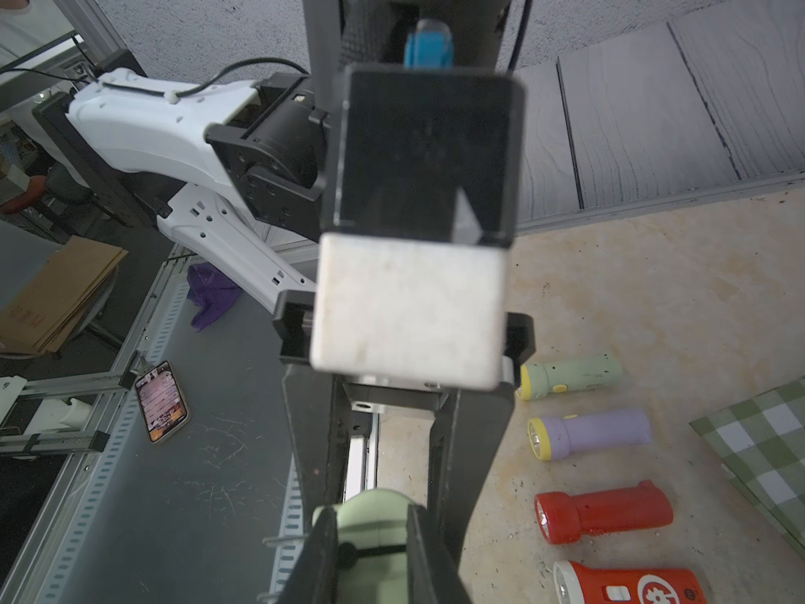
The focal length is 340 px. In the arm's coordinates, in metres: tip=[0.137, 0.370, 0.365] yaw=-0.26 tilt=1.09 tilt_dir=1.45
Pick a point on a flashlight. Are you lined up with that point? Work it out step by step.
Flashlight: at (618, 510)
Where the gripper would land if it went straight down: (381, 517)
Error right in the picture ≈ 0.167 m
Error up in the picture ≈ 0.038 m
Picture right, in the arm's axes = (cos(yaw), sin(yaw)) = (cos(-0.26), sin(-0.26)) = (0.966, -0.257)
Picture up, in the arm's axes = (-sin(yaw), cos(yaw)) = (0.257, 0.966)
Move = error right × picture right + error up × picture up = 0.167 × (0.966, -0.257) + 0.038 × (0.257, 0.966) = (0.171, -0.006) m
New position = tip + move = (0.137, 0.370) + (0.171, -0.006) = (0.308, 0.364) m
Distance to move = √(0.171² + (-0.006)²) = 0.171 m
Lined up (within 0.02 m)? 0.171 ≥ 0.02, so no
